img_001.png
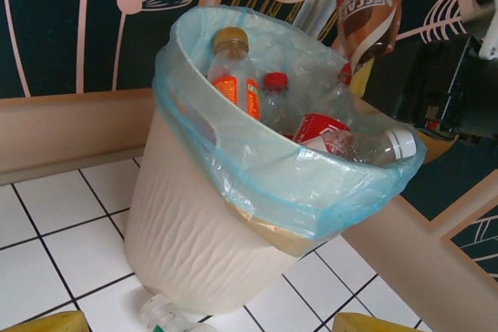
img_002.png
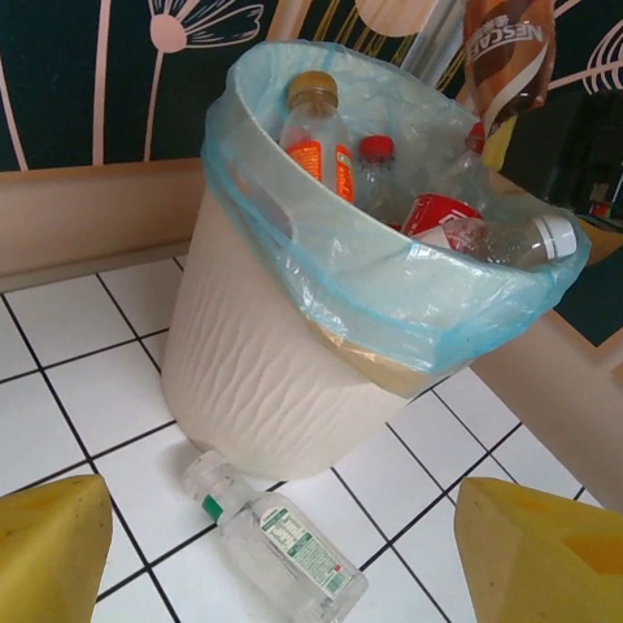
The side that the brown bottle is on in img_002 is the right.
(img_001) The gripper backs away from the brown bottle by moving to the left.
